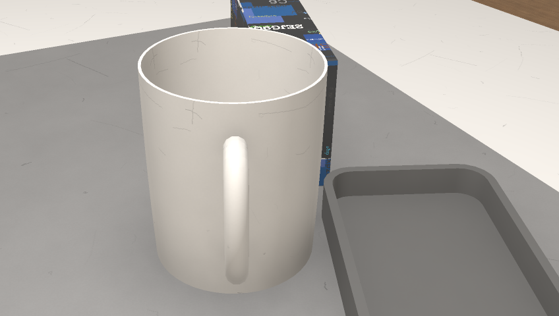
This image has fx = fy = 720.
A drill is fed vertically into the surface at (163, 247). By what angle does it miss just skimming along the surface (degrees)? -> 2
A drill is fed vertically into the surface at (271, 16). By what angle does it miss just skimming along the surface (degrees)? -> 90
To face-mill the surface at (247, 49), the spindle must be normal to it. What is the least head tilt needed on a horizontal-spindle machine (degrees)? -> 0
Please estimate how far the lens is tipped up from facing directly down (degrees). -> 59
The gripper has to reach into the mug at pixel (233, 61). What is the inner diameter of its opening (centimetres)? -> 8.0
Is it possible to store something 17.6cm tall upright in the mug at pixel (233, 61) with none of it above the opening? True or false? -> False
